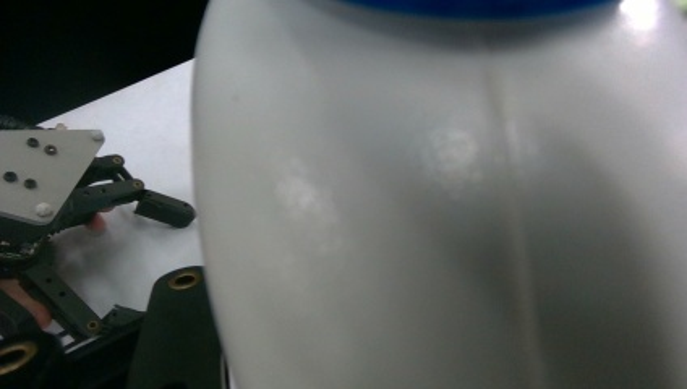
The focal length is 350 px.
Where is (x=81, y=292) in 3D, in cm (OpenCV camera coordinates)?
(-19.0, 7.2, 25.4)

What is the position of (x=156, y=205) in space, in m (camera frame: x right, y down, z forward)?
(-0.140, 0.008, 0.264)

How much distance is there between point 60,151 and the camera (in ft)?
0.583

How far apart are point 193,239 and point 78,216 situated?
3.03 inches

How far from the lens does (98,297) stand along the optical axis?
9.90 inches

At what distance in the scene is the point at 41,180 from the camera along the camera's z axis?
167mm

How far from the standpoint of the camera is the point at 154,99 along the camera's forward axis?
1.246 ft

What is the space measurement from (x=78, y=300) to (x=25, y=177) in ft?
0.250

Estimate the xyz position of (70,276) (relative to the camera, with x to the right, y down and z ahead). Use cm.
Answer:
(-20.3, 6.2, 26.1)

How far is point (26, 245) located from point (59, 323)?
0.045 meters

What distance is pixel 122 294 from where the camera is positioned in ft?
0.831

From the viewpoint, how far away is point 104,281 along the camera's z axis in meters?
0.259

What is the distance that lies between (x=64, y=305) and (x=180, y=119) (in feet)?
0.721

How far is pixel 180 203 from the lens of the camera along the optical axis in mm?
273

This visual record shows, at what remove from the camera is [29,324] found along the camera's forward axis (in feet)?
0.584

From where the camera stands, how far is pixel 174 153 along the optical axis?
1.097ft
